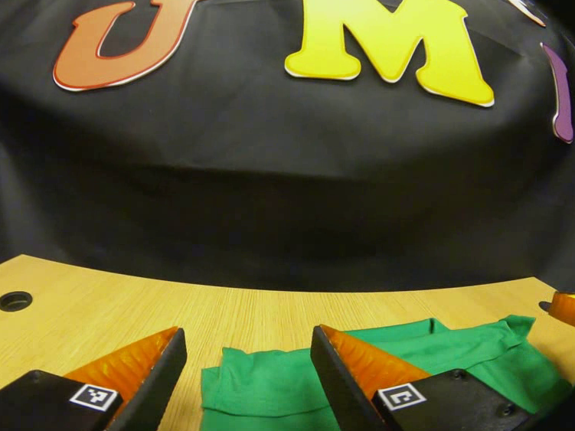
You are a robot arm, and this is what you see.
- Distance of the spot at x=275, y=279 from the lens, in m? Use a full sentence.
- From where the picture was taken, the spot at x=275, y=279 is about 0.384 m away.
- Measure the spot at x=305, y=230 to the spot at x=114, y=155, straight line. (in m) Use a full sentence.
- The vector from the spot at x=305, y=230 to the spot at x=114, y=155 has a length of 0.336 m.
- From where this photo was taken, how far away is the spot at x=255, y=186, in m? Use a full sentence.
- The estimated depth of the spot at x=255, y=186 from the camera is 0.344 m.
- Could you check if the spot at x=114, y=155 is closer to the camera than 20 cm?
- nope
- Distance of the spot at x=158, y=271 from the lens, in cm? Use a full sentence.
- The spot at x=158, y=271 sits 36.4 cm from the camera.
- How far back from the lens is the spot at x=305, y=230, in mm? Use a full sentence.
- In camera coordinates, the spot at x=305, y=230 has a depth of 371 mm.
